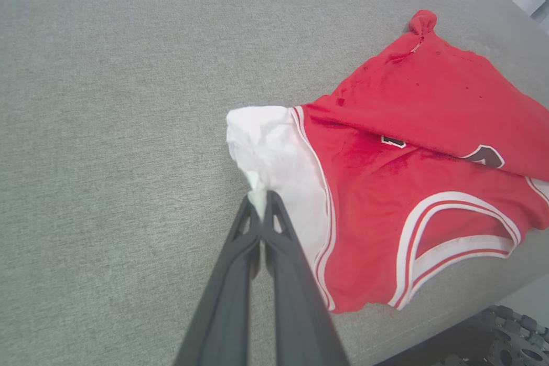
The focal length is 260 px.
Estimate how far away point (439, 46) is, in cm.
32.2
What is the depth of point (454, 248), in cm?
23.5
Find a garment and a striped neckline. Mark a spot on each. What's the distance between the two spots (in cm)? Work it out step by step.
Garment: pixel (386, 209), depth ≈ 22.7 cm
Striped neckline: pixel (459, 230), depth ≈ 23.9 cm
Difference in the image plane ≈ 8.0 cm
Depth difference = 23.9 - 22.7 = 1.2 cm
Total distance = √(difference in the image plane² + depth difference²) = √(8.0² + 1.2²) = 8.1 cm
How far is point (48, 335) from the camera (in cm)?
15.9
